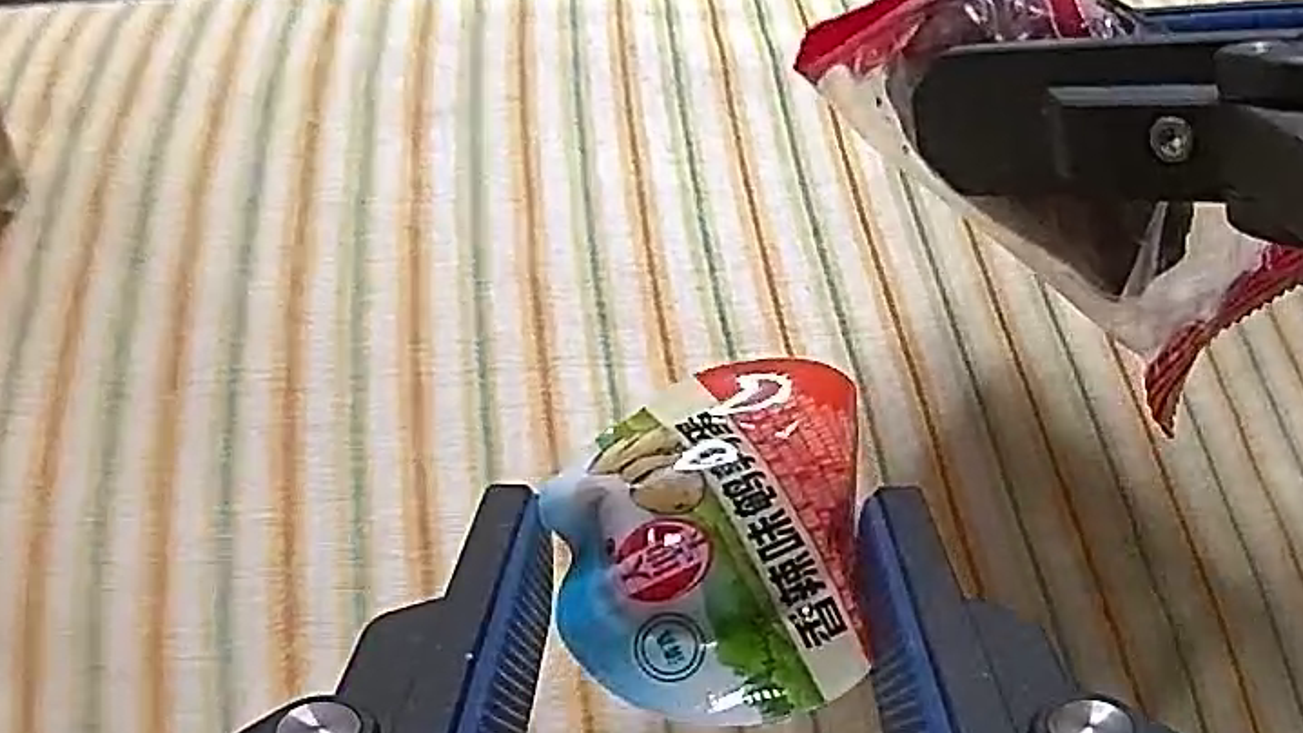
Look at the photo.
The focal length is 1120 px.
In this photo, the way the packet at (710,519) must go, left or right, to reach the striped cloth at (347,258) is left.
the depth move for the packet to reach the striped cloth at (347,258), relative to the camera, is farther
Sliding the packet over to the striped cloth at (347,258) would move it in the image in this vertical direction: up.
